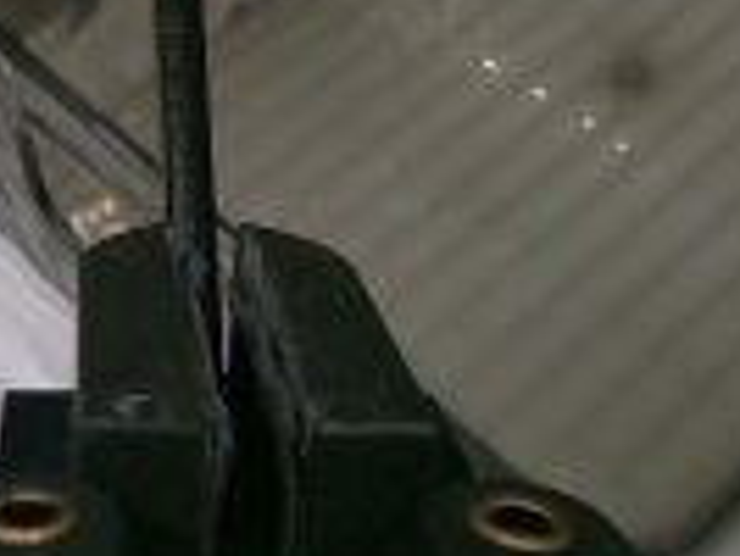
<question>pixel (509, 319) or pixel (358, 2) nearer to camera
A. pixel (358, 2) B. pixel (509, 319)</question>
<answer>B. pixel (509, 319)</answer>
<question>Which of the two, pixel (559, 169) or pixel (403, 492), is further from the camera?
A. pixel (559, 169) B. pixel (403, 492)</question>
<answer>A. pixel (559, 169)</answer>
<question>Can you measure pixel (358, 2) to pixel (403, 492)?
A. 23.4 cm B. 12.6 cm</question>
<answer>A. 23.4 cm</answer>
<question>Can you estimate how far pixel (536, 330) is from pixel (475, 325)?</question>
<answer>1.1 cm</answer>
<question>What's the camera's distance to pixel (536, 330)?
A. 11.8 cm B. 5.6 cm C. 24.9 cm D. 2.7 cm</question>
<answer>C. 24.9 cm</answer>
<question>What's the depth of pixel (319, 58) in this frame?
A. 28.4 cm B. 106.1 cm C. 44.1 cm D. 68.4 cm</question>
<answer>A. 28.4 cm</answer>
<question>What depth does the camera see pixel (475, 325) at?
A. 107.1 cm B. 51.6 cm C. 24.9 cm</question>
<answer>C. 24.9 cm</answer>
